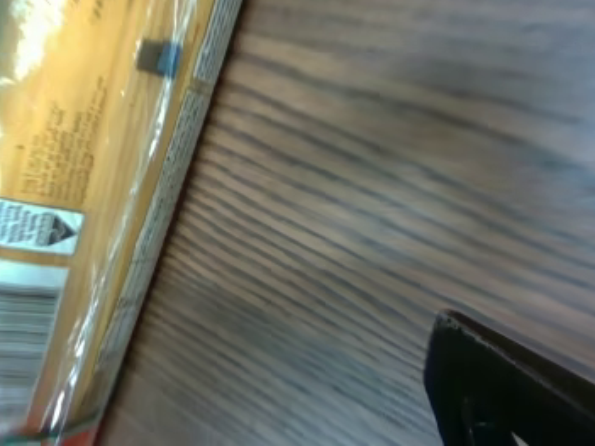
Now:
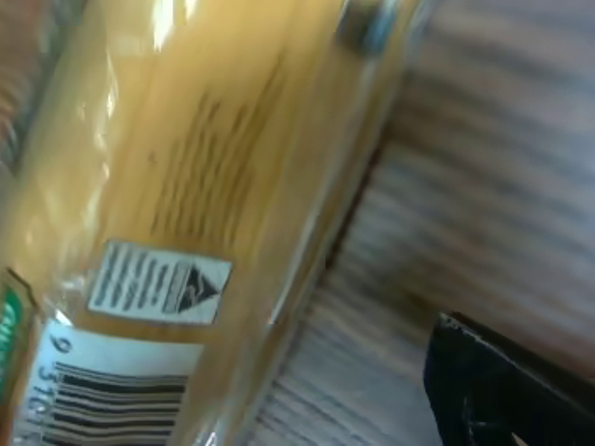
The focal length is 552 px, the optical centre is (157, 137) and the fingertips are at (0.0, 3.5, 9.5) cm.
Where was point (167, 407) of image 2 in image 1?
[45, 307]
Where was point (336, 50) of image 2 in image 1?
[141, 74]
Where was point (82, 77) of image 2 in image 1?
out of view
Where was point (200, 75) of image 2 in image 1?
[47, 95]
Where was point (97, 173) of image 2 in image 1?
out of view
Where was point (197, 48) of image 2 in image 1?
[42, 79]
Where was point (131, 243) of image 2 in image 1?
[11, 200]
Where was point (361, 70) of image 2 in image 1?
[163, 85]
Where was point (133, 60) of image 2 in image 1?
[2, 89]
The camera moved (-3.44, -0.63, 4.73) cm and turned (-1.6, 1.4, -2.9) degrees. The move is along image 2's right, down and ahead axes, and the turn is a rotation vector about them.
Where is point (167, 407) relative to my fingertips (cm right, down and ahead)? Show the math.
In image 1: (45, 307)
Lens distortion: small
With the camera's turn undone = (45, 307) rotated by (1.6, -1.4, 2.9) degrees = (24, 285)
Shift in x = 24 − 167 = -143 px
Pixels from centre = 24 − 157 = -133 px
Depth = (focal length × move right − pixels from centre × move ahead) / shift = (552 × (-3.44) − (-133) × 4.73) / (-143) = (-1898.88 − (-629.09)) / (-143) = -1269.79 / (-143) = 8.9 cm
Right of the camera = (x − centre x) × depth / focal length = (167 − 157) × 8.9 / 552 = 0.2 cm
Down from the camera = (y − centre y) × depth / focal length = (407 − 137) × 8.9 / 552 = 4.4 cm
Offset = (right, down, depth) − fingertips = (0.2, 4.4, 8.9) − (0.0, 3.5, 9.5) = (0.2, 0.9, -0.6) cm
Would the fingertips close on that exact spot? yes
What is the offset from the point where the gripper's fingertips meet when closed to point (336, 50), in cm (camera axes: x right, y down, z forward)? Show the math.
In image 1: (141, 74)
Lens distortion: small
With the camera's turn undone = (141, 74) rotated by (1.6, -1.4, 2.9) degrees = (131, 57)
Shift in x = 131 − 336 = -205 px
Pixels from centre = 131 − 157 = -26 px
Depth = (focal length × move right − pixels from centre × move ahead) / shift = (552 × (-3.44) − (-26) × 4.73) / (-205) = (-1898.88 − (-122.98)) / (-205) = -1775.9 / (-205) = 8.7 cm
Right of the camera = (x − centre x) × depth / focal length = (336 − 157) × 8.7 / 552 = 2.8 cm
Down from the camera = (y − centre y) × depth / focal length = (50 − 137) × 8.7 / 552 = -1.4 cm
Offset = (right, down, depth) − fingertips = (2.8, -1.4, 8.7) − (0.0, 3.5, 9.5) = (2.8, -4.9, -0.8) cm
Would the fingertips close on that exact spot? no
